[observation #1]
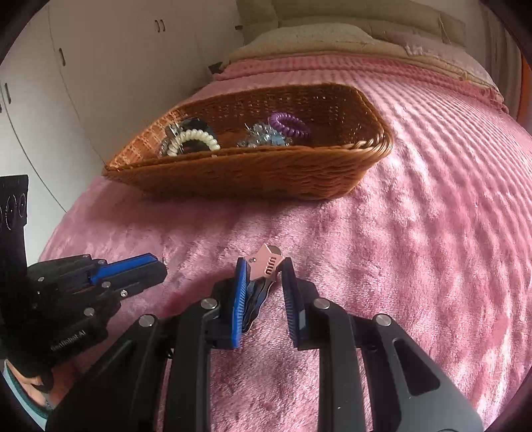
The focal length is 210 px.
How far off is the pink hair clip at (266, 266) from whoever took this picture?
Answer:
125 mm
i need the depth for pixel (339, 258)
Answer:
129 mm
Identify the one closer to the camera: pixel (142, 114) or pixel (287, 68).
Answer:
pixel (287, 68)
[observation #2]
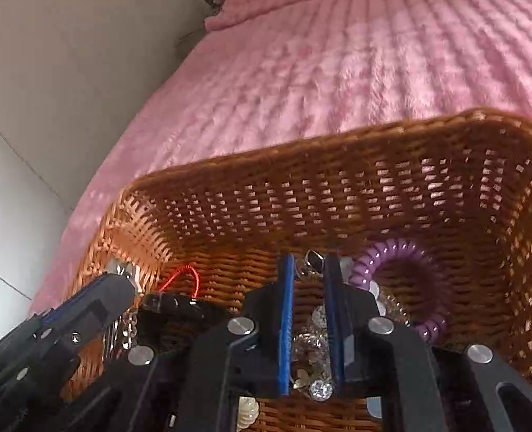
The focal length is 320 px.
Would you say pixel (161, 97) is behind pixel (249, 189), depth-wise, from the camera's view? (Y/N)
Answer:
Y
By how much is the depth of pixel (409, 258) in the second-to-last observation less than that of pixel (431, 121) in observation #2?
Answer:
22 mm
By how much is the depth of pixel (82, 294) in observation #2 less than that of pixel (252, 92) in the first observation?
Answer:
114 mm
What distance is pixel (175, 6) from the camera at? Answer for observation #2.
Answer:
1397 mm
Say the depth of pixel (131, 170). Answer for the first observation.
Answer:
152 mm
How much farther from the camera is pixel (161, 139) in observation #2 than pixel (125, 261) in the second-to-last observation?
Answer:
278 mm
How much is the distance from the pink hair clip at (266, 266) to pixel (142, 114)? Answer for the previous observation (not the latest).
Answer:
1394 mm
